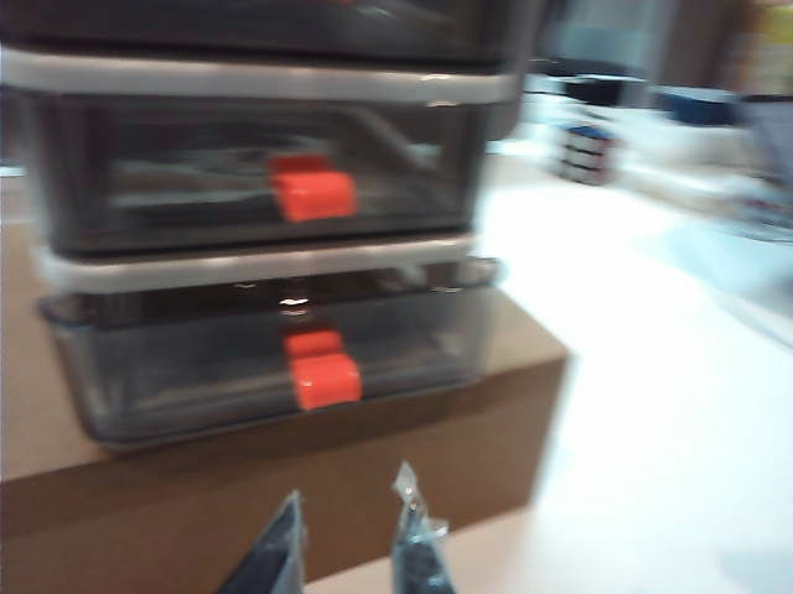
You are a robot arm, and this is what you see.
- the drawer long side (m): 0.137
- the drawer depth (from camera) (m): 0.183
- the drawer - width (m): 0.046
